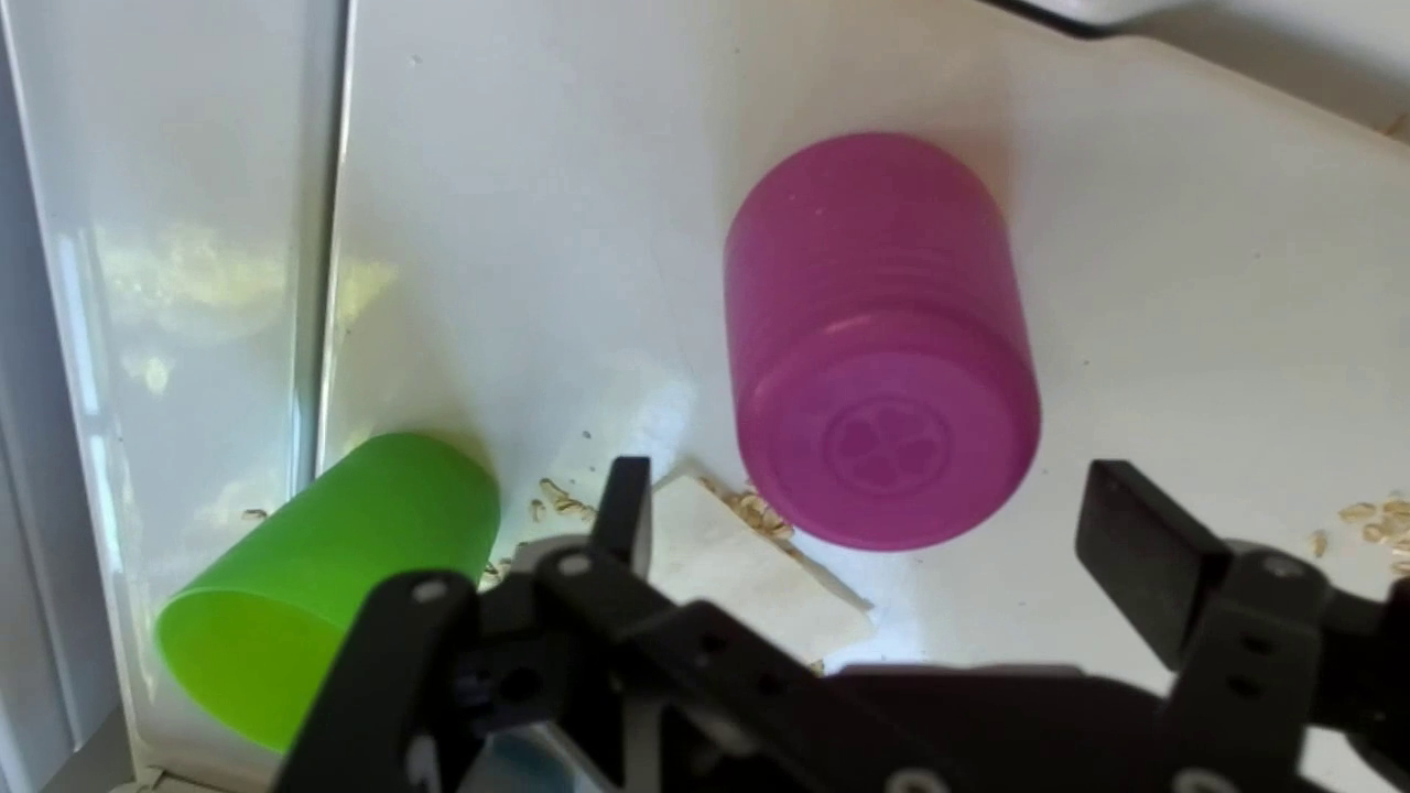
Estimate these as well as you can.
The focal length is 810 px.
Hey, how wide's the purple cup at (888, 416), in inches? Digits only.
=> 2
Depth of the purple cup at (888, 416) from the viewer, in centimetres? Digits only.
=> 14
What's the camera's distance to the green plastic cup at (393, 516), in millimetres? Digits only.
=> 238
